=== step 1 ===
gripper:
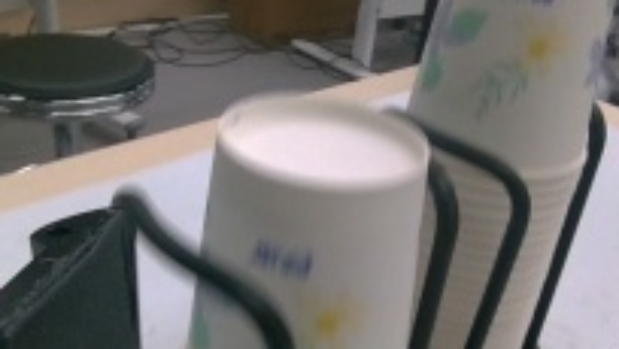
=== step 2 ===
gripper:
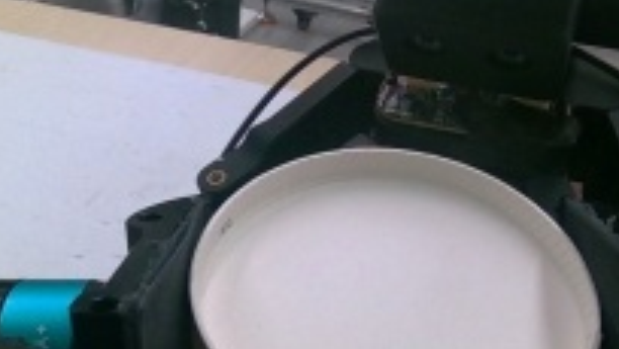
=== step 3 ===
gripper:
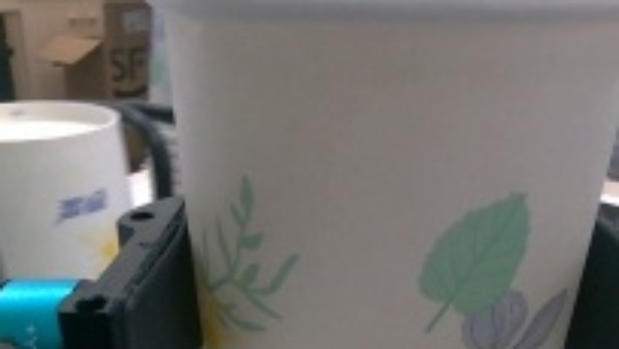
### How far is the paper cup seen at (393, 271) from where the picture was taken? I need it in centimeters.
approx. 6.8cm

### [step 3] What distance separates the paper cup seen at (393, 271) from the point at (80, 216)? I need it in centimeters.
approx. 13.8cm

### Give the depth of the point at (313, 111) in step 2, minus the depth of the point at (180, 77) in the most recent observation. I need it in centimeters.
9.3cm

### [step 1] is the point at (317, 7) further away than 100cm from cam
yes

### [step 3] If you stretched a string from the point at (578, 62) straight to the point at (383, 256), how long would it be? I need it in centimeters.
approx. 2.7cm

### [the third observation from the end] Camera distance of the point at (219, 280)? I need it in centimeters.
approx. 14.0cm

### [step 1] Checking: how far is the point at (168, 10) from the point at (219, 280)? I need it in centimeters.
approx. 285.1cm

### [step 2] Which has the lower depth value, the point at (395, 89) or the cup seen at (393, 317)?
the cup seen at (393, 317)

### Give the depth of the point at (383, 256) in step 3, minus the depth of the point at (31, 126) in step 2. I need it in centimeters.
-35.1cm

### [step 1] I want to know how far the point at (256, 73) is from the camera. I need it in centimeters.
approx. 245.6cm

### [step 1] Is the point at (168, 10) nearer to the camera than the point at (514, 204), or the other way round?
the point at (514, 204)

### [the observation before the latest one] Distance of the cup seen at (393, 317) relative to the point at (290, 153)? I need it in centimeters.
approx. 9.0cm

